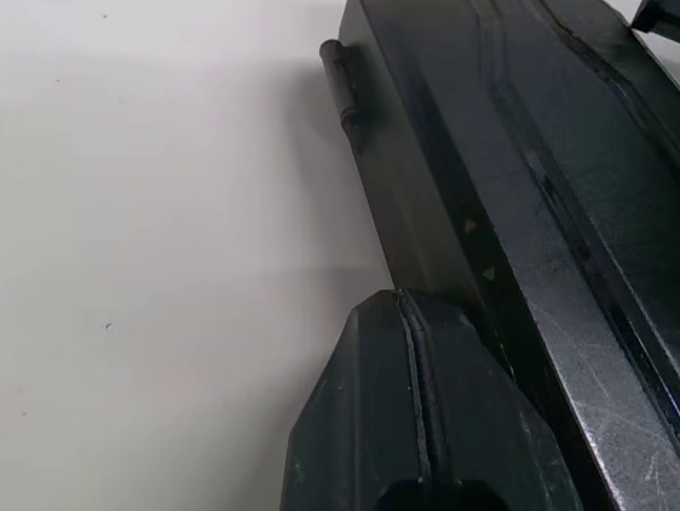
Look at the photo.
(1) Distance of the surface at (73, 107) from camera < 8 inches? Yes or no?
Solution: yes
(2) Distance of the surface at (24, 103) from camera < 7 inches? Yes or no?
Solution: yes
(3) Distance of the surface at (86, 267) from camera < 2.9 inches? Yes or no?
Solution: no
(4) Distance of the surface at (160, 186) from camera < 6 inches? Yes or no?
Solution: yes
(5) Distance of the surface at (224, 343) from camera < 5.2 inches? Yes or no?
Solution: yes
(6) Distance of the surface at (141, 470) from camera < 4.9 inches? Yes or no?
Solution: yes
